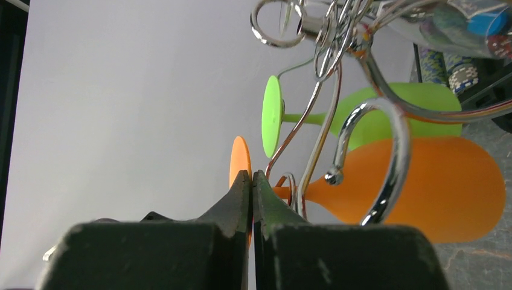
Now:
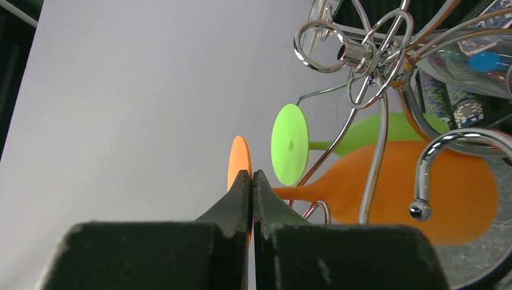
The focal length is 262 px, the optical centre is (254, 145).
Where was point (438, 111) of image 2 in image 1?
[433, 78]
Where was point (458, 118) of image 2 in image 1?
[452, 83]
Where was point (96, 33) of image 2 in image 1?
[86, 18]
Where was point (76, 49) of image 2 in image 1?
[69, 36]
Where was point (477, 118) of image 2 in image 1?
[471, 83]
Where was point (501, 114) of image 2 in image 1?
[495, 77]
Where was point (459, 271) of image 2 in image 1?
hidden
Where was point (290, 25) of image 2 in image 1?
out of view
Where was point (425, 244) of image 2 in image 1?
on the gripper
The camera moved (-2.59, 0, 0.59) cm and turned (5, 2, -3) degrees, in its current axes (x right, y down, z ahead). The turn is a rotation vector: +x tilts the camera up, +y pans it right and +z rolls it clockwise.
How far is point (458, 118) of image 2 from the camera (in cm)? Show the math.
Match in image 1: (452, 83)
Lens distortion: small
Without the rotation = (452, 83) rotated by (-5, -2, 3) degrees = (438, 118)
Disparity in x = 438 - 458 = -20 px
Pixels from centre = 438 - 254 = 184 px
Depth = (focal length * move right - pixels from centre * move ahead) / disparity = (262 * (-2.59) - 184 * 0.59) / (-20) = (-678.58 - 108.56) / (-20) = -787.14 / (-20) = 39.4 cm
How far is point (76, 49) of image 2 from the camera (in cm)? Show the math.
Match in image 1: (69, 36)
Lens distortion: small
Without the rotation = (69, 36) rotated by (-5, -2, 3) degrees = (67, 50)
Disparity in x = 67 - 76 = -9 px, too small to triangulate
Depth by eye ≈ 62.9 cm
